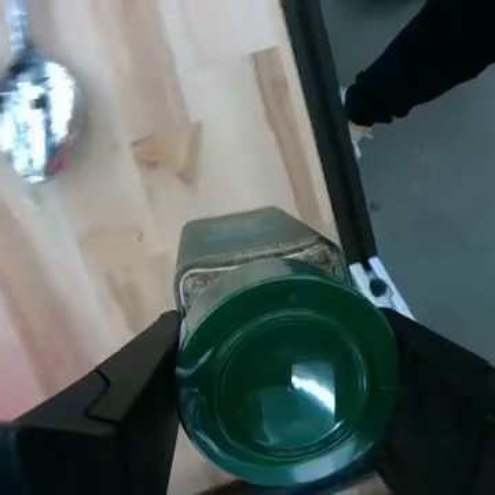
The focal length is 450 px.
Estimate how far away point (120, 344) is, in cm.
25.1
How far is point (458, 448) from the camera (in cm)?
6.4
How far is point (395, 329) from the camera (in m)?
0.092
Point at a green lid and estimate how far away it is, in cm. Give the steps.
Location: (288, 370)
Edge pixels: (178, 371), (398, 371)
Apparent span = 398 - 178 = 220 px
Physical span: about 4.2 cm
Distance from the camera = focal length * physical span / apparent span = 450 * 4.2 / 220 = 8.6 cm
